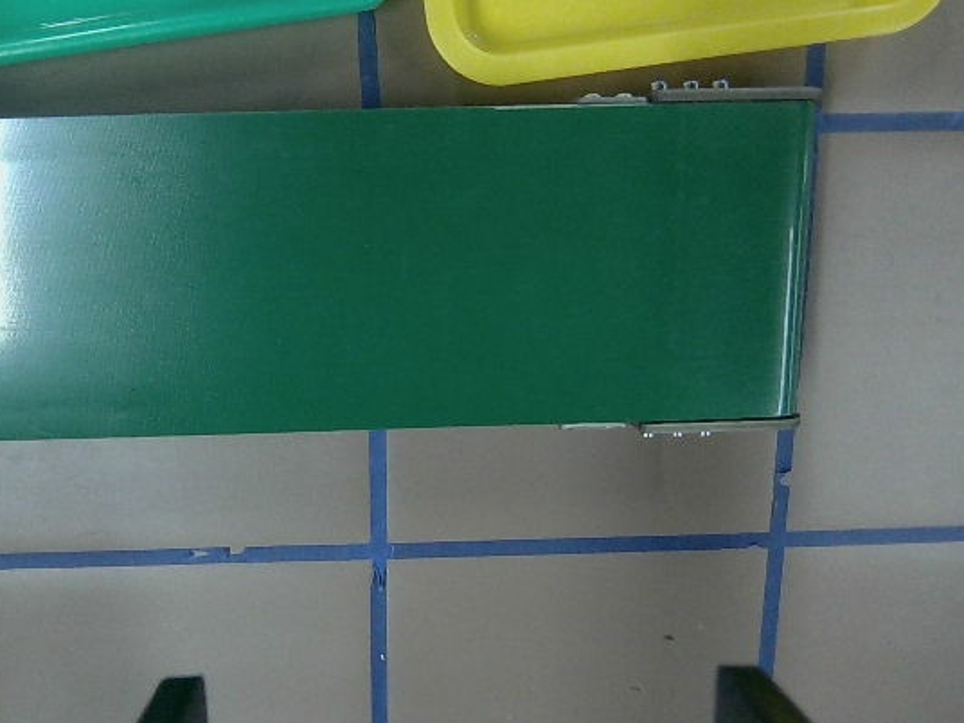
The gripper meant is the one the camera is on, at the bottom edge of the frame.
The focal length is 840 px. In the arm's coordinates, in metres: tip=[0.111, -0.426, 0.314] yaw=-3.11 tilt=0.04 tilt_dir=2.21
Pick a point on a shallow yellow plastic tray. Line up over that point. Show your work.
Shallow yellow plastic tray: pixel (508, 18)
Where the gripper would land: (409, 436)
Offset right in the image ≈ 0.058 m
Offset up in the image ≈ 0.207 m
Image right, in the arm's axes = (cos(yaw), sin(yaw)) = (cos(-3.11), sin(-3.11)) = (-1.000, -0.032)
Image up, in the arm's axes = (-sin(yaw), cos(yaw)) = (0.032, -1.000)
Move = offset right · image right + offset up · image up = 0.058 · (-1.000, -0.032) + 0.207 · (0.032, -1.000) = (-0.051, -0.209) m
Target = tip + move = (0.111, -0.426) + (-0.051, -0.209) = (0.060, -0.635) m
Length of the move = √((-0.051)² + (-0.209)²) = 0.215 m
Lined up to begin with (within 0.02 m)? 0.215 ≥ 0.02, so no
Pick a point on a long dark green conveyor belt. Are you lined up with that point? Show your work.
Long dark green conveyor belt: pixel (240, 272)
Where the gripper would land: (409, 436)
Offset right in the image ≈ -0.077 m
Offset up in the image ≈ 0.080 m
Image right, in the arm's axes = (cos(yaw), sin(yaw)) = (cos(-3.11), sin(-3.11)) = (-1.000, -0.032)
Image up, in the arm's axes = (-sin(yaw), cos(yaw)) = (0.032, -1.000)
Move = offset right · image right + offset up · image up = -0.077 · (-1.000, -0.032) + 0.080 · (0.032, -1.000) = (0.080, -0.078) m
Target = tip + move = (0.111, -0.426) + (0.080, -0.078) = (0.191, -0.504) m
Length of the move = √(0.080² + (-0.078)²) = 0.112 m
Lined up (within 0.02 m)? 0.112 ≥ 0.02, so no
